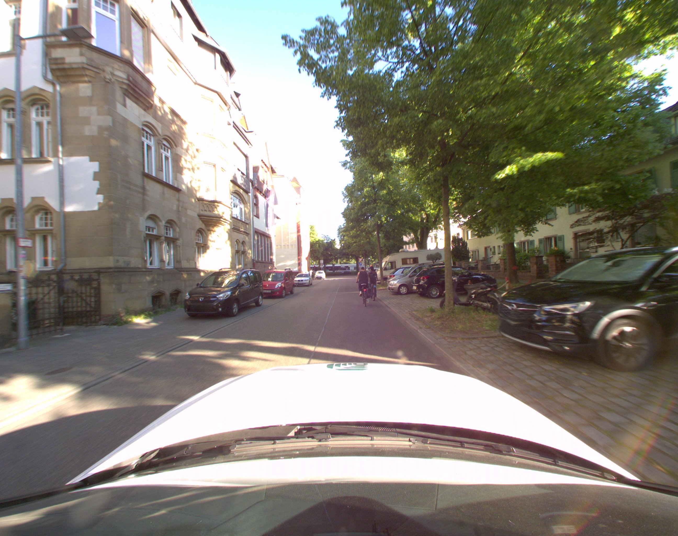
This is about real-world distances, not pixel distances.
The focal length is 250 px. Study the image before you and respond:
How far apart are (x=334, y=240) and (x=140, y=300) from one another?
200ft

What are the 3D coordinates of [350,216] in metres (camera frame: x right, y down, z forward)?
(0.53, -3.73, 19.07)

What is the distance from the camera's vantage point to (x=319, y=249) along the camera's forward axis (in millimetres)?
58842

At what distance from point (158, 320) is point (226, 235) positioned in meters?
8.30

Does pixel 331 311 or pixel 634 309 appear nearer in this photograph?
pixel 634 309

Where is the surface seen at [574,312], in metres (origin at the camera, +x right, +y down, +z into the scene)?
(3.16, 0.62, 3.48)

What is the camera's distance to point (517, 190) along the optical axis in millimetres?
5886

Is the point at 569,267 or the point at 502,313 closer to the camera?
the point at 502,313

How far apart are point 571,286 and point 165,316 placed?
11.7 m

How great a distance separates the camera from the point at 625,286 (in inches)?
140

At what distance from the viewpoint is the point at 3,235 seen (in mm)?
8439

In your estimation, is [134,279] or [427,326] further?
[134,279]

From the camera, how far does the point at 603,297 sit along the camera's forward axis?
3.44 metres

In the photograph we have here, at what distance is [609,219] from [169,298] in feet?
69.4

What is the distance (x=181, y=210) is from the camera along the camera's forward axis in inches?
464

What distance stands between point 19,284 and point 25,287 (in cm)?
79

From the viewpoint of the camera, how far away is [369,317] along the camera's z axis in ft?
27.5

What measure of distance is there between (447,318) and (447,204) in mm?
3102

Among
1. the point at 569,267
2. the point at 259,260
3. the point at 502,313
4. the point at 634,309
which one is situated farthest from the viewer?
the point at 259,260

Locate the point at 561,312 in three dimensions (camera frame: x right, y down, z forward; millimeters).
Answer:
(3150, 658, 3668)

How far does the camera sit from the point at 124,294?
8.49 metres

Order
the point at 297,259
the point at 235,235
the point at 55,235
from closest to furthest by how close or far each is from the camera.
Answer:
the point at 55,235, the point at 235,235, the point at 297,259

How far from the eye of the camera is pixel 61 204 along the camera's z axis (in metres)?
8.31
